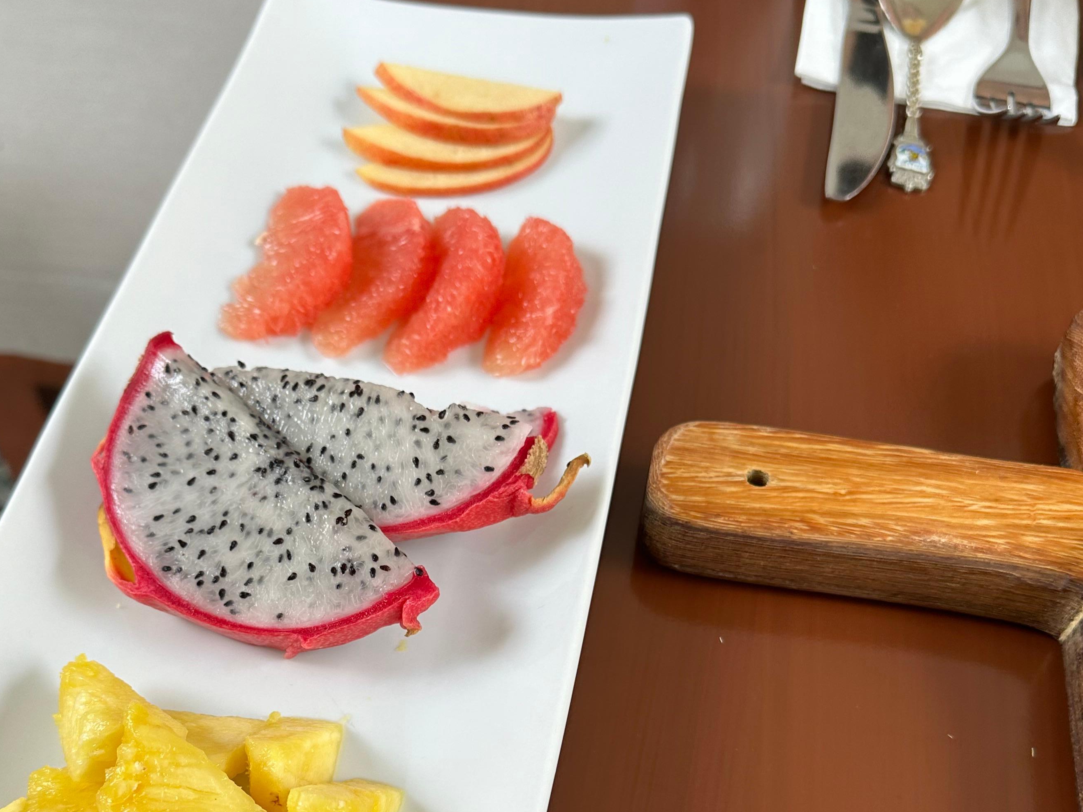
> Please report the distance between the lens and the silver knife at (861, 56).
Approx. 58.0 cm.
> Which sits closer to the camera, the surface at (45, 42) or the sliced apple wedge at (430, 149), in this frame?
The sliced apple wedge at (430, 149).
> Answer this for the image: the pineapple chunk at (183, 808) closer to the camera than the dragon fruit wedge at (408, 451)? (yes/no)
Yes.
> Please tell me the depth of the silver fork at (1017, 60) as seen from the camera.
Approx. 58.1 cm.
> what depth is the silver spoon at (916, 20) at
Approx. 58.3 cm.
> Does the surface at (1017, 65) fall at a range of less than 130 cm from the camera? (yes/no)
Yes.
